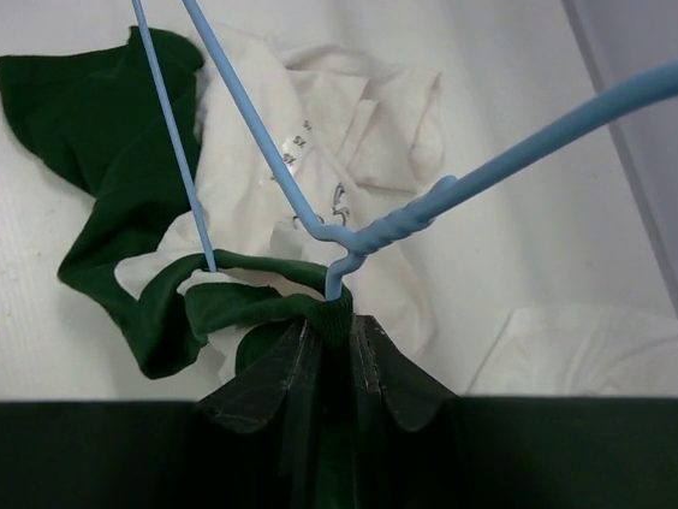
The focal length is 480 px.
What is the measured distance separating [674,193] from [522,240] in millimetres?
200

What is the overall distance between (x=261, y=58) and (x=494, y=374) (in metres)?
0.350

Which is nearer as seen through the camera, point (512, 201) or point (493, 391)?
point (493, 391)

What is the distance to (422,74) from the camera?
487 millimetres

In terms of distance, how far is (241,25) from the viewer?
1.486 feet

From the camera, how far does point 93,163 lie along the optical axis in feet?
1.205

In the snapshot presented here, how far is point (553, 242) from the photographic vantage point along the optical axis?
49.5 centimetres

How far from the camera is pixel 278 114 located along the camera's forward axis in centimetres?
39.1

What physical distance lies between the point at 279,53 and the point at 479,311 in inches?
11.82

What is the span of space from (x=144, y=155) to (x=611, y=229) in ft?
1.567

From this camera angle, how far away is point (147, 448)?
3.1 centimetres

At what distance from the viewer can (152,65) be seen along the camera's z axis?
14.98 inches

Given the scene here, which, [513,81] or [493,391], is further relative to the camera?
[513,81]

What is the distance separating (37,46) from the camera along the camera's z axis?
0.400m

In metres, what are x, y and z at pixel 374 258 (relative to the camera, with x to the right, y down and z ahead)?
(0.033, 0.003, 0.440)

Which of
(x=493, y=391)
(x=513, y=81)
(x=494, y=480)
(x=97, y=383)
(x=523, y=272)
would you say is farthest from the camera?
(x=513, y=81)

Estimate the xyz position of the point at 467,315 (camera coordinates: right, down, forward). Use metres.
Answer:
(0.122, 0.059, 0.452)

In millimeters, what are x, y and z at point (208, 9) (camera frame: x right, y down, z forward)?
(-124, -233, 448)

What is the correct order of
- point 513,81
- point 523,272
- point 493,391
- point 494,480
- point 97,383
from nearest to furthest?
point 494,480 → point 97,383 → point 493,391 → point 523,272 → point 513,81

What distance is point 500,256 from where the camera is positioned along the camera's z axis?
475mm

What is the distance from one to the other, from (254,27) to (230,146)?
0.507 ft

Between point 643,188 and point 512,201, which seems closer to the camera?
point 512,201

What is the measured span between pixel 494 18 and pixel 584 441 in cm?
59.9
